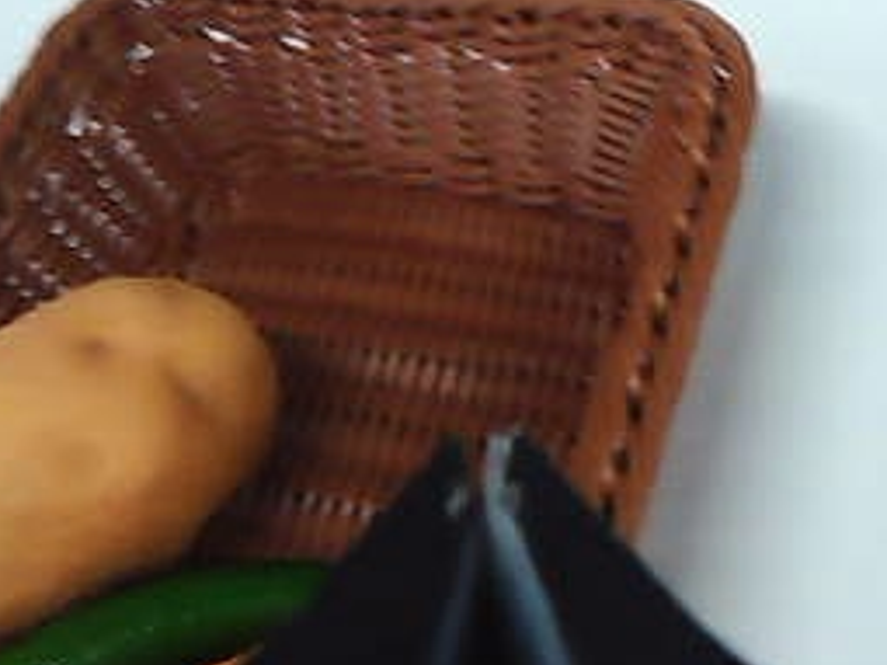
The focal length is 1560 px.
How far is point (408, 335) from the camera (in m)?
0.414
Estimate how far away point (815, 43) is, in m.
0.469
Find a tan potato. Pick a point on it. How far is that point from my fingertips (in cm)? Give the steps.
Where the fingertips would meet: at (499, 553), depth ~ 12.3 cm
Tan potato: at (67, 457), depth ~ 33.6 cm
Forward = object depth - fingertip depth = 33.6 - 12.3 = 21.3 cm
Right of the fingertips ~ -9.1 cm
Down from the fingertips ~ 3.1 cm
Straight-line distance = sqrt(forward**2 + right**2 + down**2) = sqrt(21.3**2 + (-9.1)**2 + 3.1**2) = 23.4 cm
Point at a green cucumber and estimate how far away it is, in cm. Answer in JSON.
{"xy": [99, 659], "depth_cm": 33.4}
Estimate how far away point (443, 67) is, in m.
0.421
